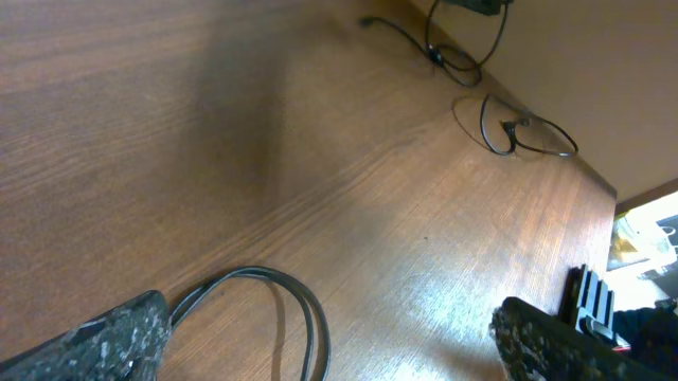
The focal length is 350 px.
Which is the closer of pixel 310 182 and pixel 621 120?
pixel 310 182

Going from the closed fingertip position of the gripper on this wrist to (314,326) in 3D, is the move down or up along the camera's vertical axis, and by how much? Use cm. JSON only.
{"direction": "down", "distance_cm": 9.3}

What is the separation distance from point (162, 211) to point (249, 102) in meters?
0.186

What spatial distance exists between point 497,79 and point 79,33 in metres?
0.794

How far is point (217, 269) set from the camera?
313mm

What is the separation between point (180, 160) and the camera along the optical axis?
1.167ft

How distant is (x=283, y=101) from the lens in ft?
1.530

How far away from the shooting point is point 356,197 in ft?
1.411

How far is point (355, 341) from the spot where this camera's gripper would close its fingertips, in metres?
0.261

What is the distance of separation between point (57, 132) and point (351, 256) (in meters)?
0.310

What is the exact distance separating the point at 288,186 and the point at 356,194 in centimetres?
8.8

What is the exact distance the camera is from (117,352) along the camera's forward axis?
0.239 feet

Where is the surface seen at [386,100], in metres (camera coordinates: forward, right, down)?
(0.571, 0.077, -0.152)

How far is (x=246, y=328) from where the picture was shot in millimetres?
297

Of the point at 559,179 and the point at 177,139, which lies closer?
the point at 177,139

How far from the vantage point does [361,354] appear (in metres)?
0.327

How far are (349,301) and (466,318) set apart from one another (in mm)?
153

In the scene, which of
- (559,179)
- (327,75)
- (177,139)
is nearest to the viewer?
(177,139)

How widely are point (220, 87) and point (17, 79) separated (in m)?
0.193

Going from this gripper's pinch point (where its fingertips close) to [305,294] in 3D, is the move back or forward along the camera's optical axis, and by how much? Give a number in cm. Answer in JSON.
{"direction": "forward", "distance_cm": 23.9}

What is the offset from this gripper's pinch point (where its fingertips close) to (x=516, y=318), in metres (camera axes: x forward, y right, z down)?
(-0.007, 0.046, -0.001)

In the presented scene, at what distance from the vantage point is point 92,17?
0.407m

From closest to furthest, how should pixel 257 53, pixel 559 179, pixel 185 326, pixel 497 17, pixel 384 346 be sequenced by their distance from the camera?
pixel 185 326
pixel 384 346
pixel 257 53
pixel 559 179
pixel 497 17

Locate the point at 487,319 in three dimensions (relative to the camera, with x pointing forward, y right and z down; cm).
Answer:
(41.5, 18.0, 15.5)

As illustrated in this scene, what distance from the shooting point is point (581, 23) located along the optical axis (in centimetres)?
66.1

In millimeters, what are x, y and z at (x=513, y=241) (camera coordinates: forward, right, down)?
(513, 260, 76)
